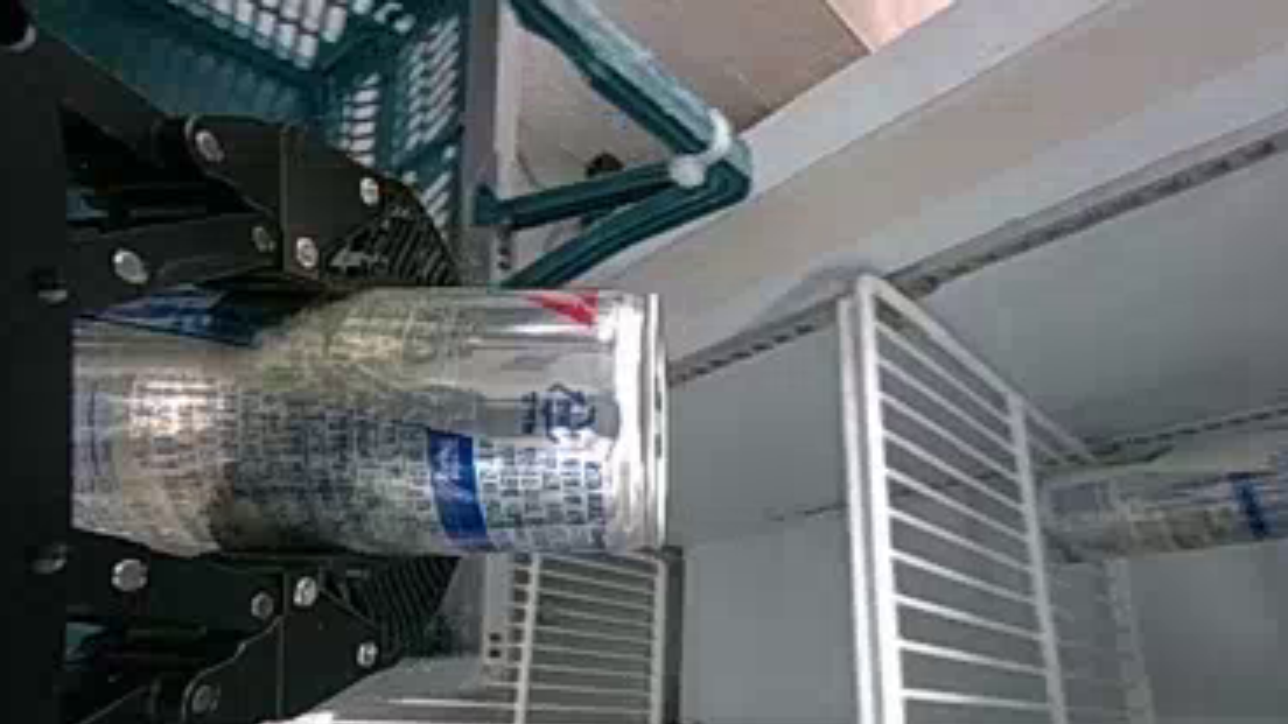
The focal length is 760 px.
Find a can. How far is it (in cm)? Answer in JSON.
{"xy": [393, 421], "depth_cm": 13.5}
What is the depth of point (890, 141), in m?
0.270
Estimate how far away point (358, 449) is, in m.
0.136
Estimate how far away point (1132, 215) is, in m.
0.300
